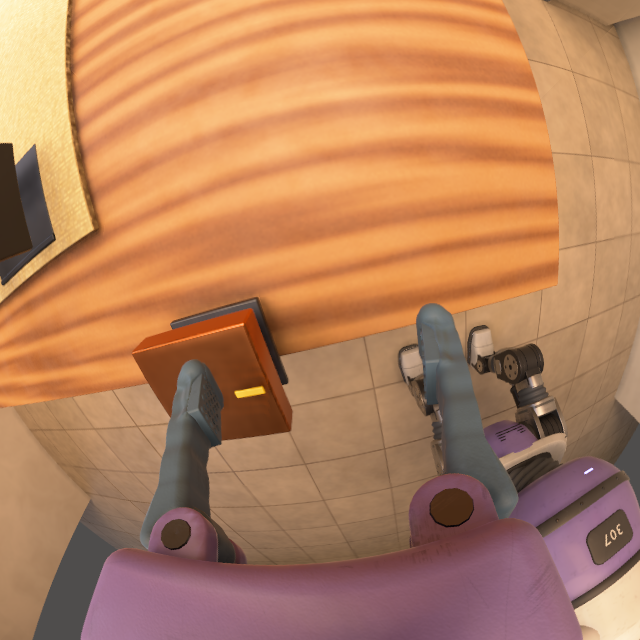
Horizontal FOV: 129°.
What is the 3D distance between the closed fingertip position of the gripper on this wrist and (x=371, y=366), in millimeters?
1085

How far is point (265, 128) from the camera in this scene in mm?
182

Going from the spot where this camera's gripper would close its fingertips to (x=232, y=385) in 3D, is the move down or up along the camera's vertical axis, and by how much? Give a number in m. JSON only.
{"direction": "down", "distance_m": 0.029}

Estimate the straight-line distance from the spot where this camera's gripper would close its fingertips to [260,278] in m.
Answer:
0.122

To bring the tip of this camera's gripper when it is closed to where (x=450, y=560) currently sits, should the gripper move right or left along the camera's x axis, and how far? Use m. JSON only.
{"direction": "right", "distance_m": 0.022}

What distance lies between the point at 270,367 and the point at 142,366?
0.101 meters

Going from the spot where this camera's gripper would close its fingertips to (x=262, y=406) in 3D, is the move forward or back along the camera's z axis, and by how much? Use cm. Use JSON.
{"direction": "forward", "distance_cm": 6.6}

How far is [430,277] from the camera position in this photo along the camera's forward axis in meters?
0.236

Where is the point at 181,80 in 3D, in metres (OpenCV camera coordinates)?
(-0.116, -0.200, 0.157)

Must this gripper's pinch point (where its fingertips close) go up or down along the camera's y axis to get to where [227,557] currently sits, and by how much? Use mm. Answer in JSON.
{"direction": "down", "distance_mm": 44}

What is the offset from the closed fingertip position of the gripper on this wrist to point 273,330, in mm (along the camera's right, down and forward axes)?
(-38, -9, 119)

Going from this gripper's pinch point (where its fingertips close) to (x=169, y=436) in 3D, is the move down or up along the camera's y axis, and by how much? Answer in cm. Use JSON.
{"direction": "down", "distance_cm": 2.5}

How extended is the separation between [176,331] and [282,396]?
0.095m

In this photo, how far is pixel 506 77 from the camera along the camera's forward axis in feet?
0.501

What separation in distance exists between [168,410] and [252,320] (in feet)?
0.361

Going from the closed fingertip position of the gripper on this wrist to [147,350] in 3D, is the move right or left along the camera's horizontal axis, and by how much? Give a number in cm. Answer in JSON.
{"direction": "left", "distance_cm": 12.2}

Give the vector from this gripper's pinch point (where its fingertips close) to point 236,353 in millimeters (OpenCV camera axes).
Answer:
(-52, 4, 47)

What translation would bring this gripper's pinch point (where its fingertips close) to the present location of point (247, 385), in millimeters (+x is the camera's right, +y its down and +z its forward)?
(-47, 28, 58)

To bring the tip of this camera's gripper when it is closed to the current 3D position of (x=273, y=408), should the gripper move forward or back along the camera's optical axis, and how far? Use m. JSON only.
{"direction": "forward", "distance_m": 0.067}

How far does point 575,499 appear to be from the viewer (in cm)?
30.8
